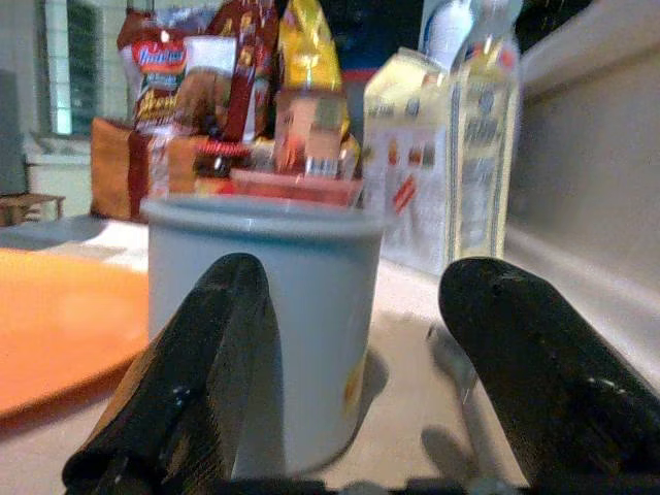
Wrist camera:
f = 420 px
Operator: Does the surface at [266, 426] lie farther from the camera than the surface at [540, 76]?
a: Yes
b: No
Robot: b
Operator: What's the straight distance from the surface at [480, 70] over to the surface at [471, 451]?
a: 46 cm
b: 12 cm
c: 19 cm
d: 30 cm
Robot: d
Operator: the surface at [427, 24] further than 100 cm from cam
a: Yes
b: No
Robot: b
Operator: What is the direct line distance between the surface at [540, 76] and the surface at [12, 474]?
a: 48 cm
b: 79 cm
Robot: a
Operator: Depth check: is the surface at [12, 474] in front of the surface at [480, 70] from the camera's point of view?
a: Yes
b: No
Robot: a
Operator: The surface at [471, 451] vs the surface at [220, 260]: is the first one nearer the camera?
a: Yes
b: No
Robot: b
